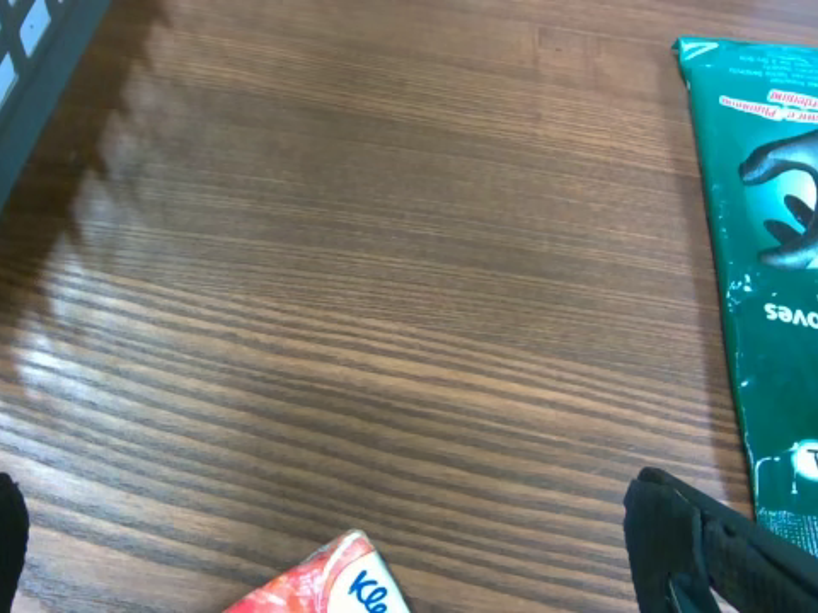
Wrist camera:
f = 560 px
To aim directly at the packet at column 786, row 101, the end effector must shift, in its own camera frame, up.
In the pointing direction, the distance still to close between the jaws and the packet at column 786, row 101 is 24.6 cm.
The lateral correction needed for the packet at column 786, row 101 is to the right.
